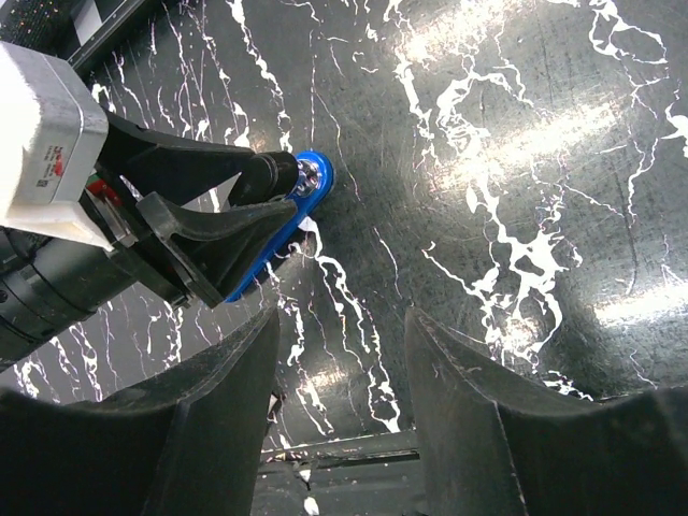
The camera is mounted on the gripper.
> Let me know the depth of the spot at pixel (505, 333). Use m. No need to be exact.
Estimated at 0.27 metres.
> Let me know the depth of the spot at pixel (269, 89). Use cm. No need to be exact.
33 centimetres or so.
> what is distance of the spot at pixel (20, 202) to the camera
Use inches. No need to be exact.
I'd estimate 6 inches.
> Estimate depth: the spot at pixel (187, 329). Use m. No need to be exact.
Looks like 0.40 metres.
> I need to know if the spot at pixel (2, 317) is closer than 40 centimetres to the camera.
yes
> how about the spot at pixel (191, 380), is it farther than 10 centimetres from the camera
no
